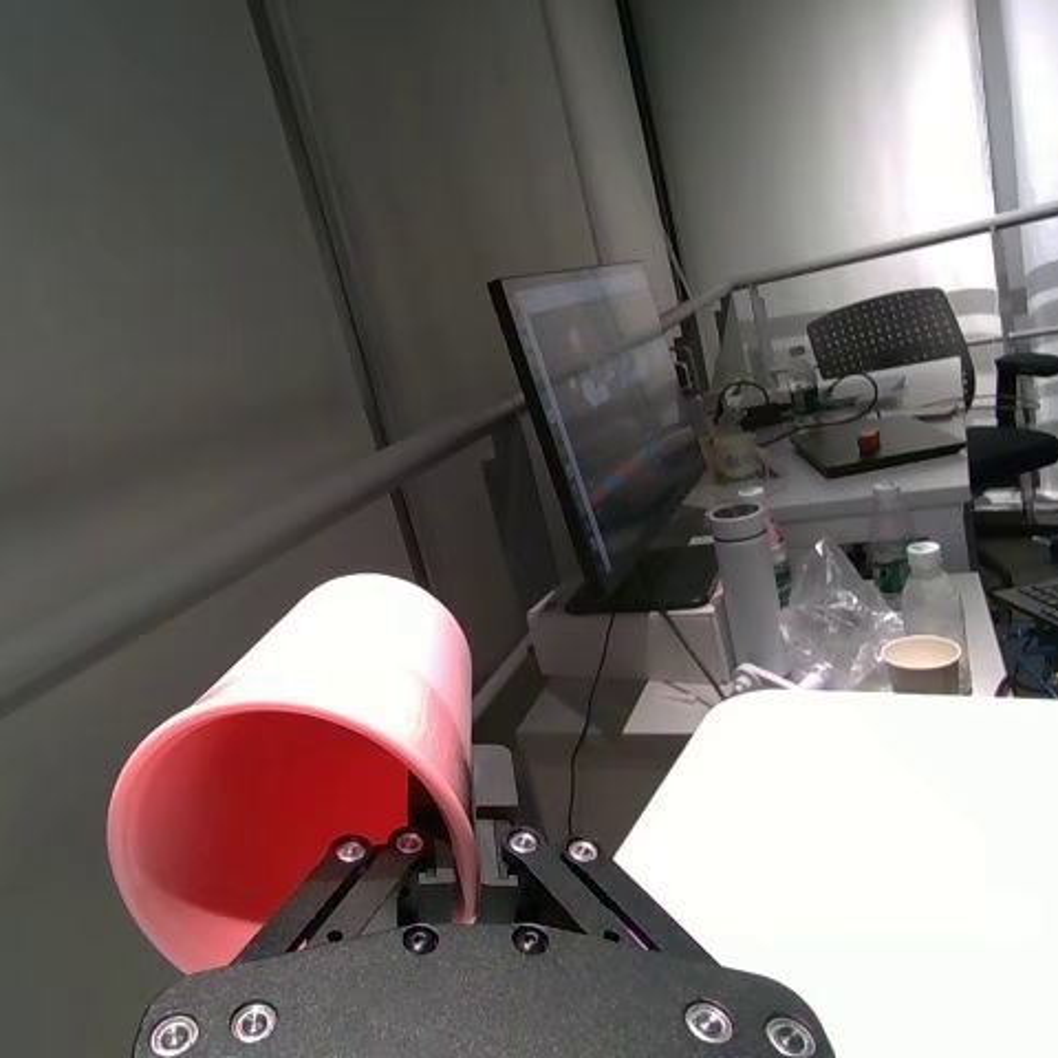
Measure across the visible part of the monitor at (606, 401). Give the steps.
Actual size ≈ 36.6 cm
Opposite edges: (564, 272), (652, 540)
Apparent size = √((652 − 564)² + (540 − 272)²) = 282 px
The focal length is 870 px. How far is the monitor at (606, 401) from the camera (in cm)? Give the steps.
Distance = focal length × actual size / apparent size = 870 × 36.6 / 282 = 112.9 cm
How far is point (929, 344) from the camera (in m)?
2.605
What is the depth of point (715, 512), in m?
1.089
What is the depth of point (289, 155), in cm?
122.5
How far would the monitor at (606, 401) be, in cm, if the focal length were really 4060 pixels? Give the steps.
Distance = focal length × actual size / apparent size = 4060 × 36.6 / 282 = 526.9 cm
